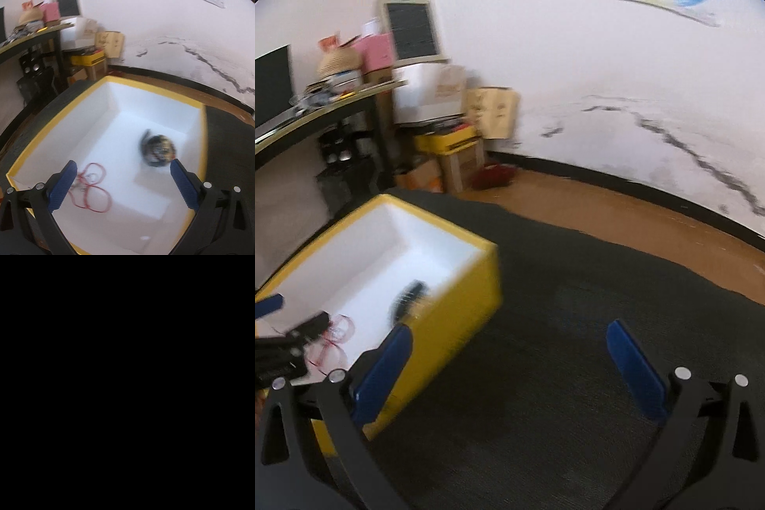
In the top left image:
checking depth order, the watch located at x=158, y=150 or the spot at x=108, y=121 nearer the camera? The watch located at x=158, y=150
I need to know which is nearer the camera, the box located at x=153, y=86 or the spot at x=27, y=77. The box located at x=153, y=86
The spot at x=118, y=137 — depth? 11.2in
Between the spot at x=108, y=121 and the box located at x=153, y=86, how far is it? 5.8in
